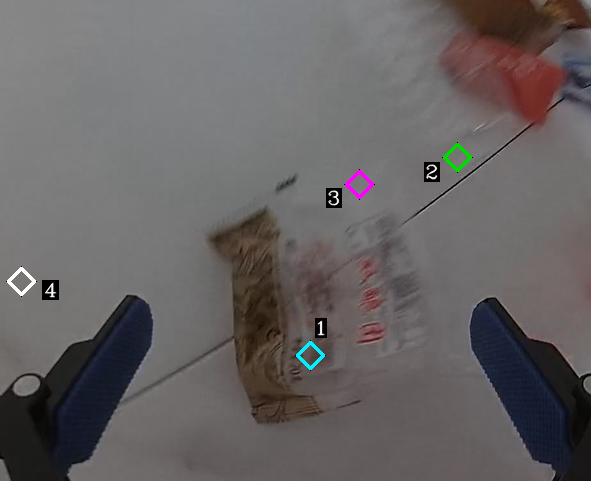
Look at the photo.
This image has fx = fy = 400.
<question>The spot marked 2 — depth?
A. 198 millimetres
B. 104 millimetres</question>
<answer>A</answer>
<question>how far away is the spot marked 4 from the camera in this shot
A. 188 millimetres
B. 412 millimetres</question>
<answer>A</answer>
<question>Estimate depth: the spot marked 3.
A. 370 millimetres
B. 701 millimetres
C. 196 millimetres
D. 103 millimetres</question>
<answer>C</answer>
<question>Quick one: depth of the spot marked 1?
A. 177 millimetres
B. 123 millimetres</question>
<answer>A</answer>
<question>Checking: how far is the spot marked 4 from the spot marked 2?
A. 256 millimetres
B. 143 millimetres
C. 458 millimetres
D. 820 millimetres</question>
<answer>A</answer>
